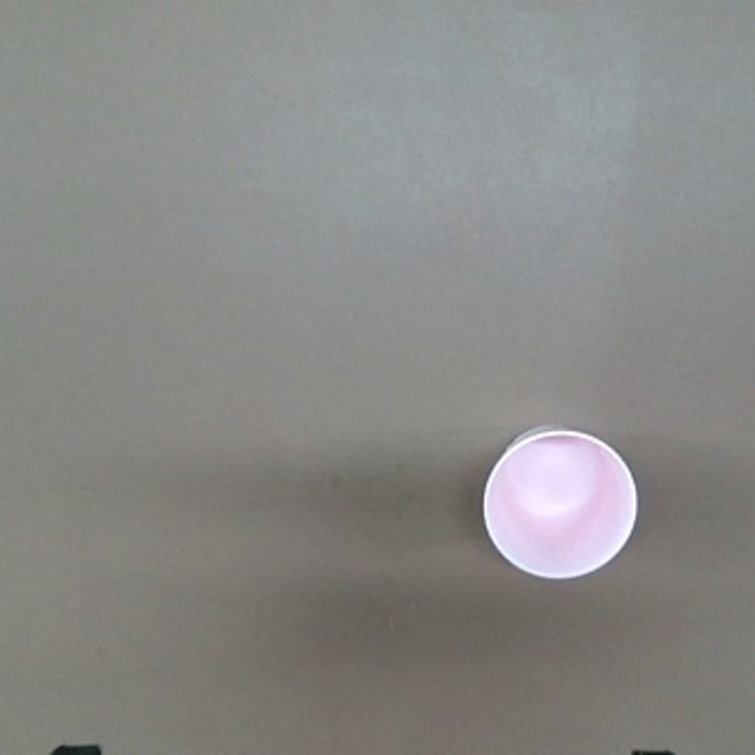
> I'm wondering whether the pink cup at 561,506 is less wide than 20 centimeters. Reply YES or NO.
YES
